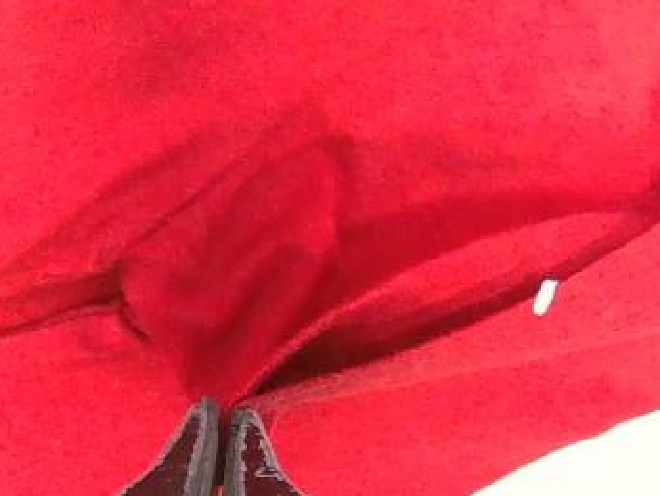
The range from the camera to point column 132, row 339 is 0.19m.
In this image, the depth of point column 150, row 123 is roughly 0.18m.
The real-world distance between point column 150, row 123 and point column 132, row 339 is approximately 0.05m.
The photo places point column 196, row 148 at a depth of 0.19m.
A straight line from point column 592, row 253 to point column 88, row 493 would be 0.16m long.
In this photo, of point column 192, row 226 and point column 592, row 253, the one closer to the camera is point column 192, row 226.
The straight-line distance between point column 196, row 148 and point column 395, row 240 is 0.06m.
